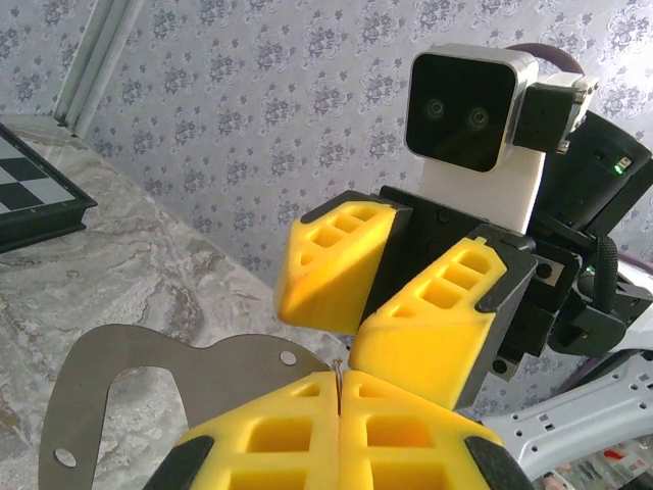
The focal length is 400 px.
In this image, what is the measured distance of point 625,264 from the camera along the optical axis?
30.1cm

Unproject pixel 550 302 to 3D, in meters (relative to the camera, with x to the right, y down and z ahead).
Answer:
(0.088, 0.023, 0.160)

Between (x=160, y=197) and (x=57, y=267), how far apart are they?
33.5 cm

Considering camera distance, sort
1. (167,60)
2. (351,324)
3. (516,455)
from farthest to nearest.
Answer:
(167,60), (516,455), (351,324)

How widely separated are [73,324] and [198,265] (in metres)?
0.216

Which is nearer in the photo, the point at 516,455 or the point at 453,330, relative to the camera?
the point at 453,330

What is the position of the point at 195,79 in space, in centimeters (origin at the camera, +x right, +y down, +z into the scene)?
(-23.2, -28.4, 67.8)

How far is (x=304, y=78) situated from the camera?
64.6 cm

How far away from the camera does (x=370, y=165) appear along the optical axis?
26.39 inches

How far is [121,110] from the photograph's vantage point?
0.719 m

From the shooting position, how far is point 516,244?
0.141 metres

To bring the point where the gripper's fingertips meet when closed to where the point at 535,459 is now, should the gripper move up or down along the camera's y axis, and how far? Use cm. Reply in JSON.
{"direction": "down", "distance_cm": 17.6}

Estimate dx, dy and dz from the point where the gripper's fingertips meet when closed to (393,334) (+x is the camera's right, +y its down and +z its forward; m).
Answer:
(0.014, -0.012, 0.009)

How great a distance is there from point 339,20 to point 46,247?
0.509m

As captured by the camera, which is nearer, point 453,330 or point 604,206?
point 453,330

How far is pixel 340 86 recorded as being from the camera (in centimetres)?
64.0

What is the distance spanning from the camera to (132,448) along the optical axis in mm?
349

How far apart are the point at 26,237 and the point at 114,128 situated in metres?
0.367

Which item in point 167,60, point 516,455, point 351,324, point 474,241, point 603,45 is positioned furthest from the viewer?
point 167,60

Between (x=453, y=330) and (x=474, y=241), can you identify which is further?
(x=474, y=241)

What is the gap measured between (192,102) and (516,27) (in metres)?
0.527

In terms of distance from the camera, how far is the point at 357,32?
61.0cm

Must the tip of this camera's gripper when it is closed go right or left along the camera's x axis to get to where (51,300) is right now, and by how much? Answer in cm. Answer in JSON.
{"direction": "left", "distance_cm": 29.0}

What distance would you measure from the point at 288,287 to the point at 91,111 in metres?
0.786

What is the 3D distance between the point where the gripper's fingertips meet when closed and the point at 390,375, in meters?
0.019

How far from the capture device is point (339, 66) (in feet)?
2.071

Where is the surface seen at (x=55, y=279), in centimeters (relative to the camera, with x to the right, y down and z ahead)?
(-30.0, 3.6, 43.1)
